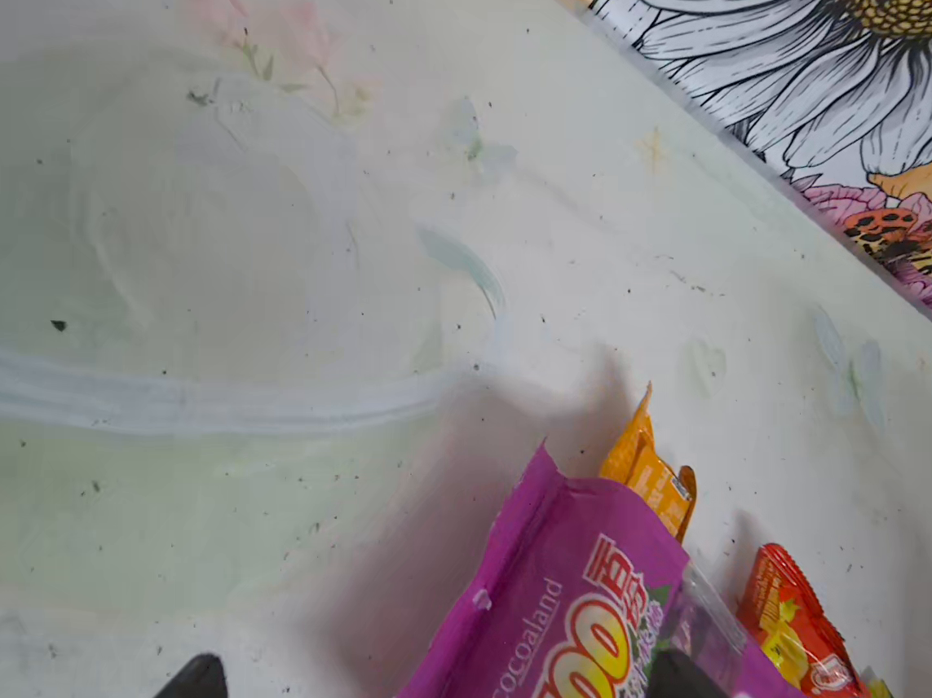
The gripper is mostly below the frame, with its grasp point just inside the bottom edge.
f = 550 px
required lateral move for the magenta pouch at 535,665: right
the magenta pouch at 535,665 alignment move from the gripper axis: 0.028m right; 0.062m down
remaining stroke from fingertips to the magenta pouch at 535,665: 0.051m
